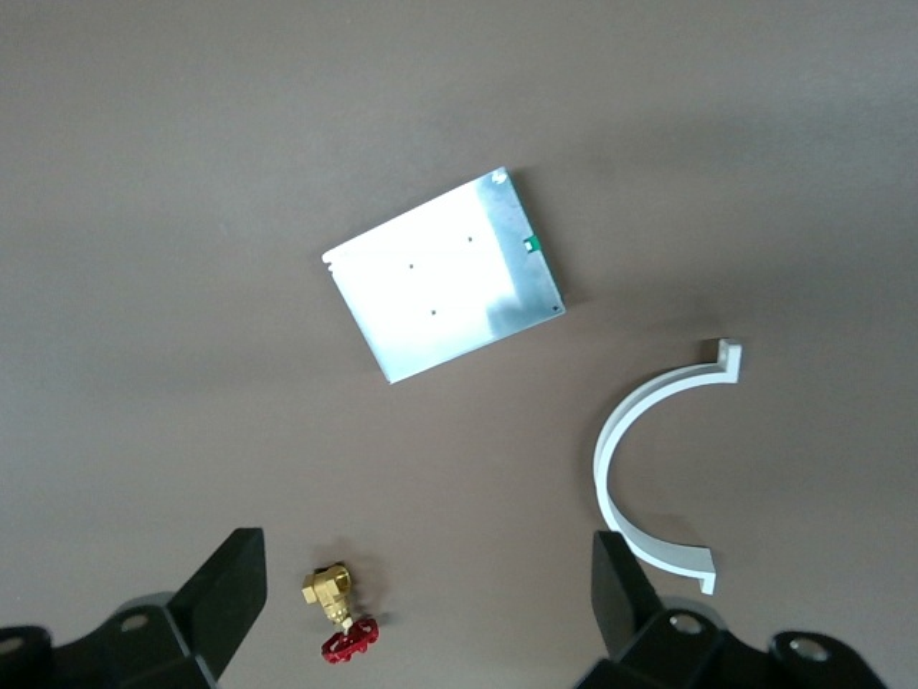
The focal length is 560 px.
Measured at the fingertips, my distance to the silver metal plate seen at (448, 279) is 21.9 centimetres.
